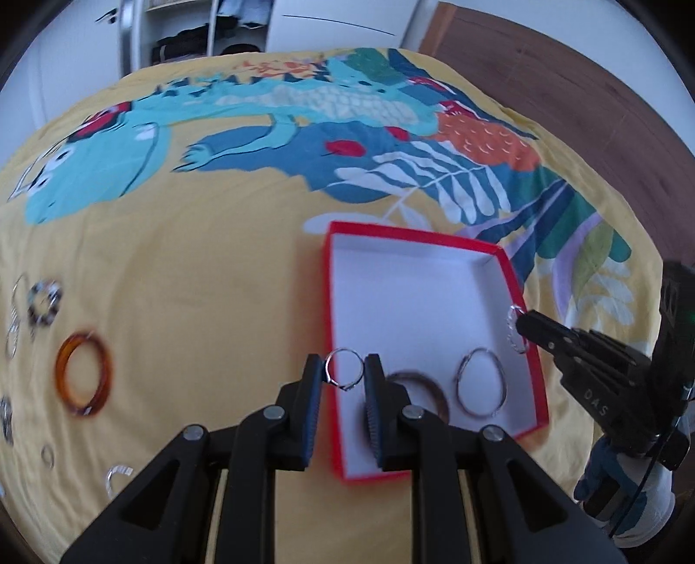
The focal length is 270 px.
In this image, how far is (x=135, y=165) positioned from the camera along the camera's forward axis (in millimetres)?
264

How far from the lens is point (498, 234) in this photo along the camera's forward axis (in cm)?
32.6

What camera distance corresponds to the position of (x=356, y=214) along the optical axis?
28.5 centimetres

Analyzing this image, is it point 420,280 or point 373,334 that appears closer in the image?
point 373,334

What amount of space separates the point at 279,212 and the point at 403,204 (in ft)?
0.49

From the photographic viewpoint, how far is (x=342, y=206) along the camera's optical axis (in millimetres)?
284

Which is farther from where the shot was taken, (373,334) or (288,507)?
(373,334)

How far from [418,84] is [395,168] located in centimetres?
50.3

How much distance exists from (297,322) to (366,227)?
104 mm

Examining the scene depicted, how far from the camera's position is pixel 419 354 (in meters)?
0.23

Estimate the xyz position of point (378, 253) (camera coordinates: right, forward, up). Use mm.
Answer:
(34, 264, 40)

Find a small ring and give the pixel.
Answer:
[47, 456]

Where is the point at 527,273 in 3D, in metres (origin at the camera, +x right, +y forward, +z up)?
(0.246, 0.297, 0.026)

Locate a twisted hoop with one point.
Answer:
[117, 475]

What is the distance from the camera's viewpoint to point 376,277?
0.25 metres

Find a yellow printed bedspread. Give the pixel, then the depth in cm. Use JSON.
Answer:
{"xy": [195, 269], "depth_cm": 21.3}

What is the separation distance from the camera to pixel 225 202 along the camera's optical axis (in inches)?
10.12

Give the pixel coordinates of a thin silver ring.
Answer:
(343,369)

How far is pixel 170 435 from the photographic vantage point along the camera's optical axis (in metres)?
0.14

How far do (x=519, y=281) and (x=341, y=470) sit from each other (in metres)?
0.29

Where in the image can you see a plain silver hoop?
(480,383)

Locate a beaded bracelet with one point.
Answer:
(44, 301)
